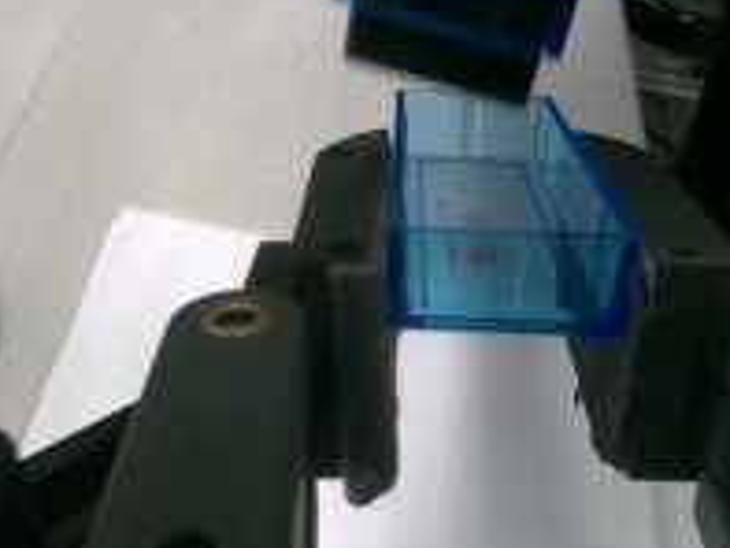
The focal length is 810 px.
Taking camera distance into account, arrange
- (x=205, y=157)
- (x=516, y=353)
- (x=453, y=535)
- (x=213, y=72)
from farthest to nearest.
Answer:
1. (x=213, y=72)
2. (x=205, y=157)
3. (x=516, y=353)
4. (x=453, y=535)

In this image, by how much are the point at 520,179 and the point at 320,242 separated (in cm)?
2.7

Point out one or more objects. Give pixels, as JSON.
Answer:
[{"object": "clear blue cap", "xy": [498, 212]}]

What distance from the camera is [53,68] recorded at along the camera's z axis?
25.6cm

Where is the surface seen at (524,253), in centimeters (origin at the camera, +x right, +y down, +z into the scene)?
(1.7, -0.2, 8.4)

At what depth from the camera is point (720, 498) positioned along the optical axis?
0.255 ft

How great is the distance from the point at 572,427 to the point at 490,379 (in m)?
0.03

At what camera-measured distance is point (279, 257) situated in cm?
9.4

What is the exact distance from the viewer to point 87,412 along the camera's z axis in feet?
0.63

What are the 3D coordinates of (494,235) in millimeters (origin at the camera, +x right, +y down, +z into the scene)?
(14, -4, 84)

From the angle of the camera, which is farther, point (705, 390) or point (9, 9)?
point (9, 9)

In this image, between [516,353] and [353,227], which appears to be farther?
[516,353]

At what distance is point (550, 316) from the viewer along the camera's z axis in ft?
0.28

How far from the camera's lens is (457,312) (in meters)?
0.09

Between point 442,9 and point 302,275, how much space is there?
0.146 feet

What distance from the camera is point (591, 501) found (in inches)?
7.69

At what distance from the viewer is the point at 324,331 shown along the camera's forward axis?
0.08 metres

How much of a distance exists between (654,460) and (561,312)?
1.9 centimetres
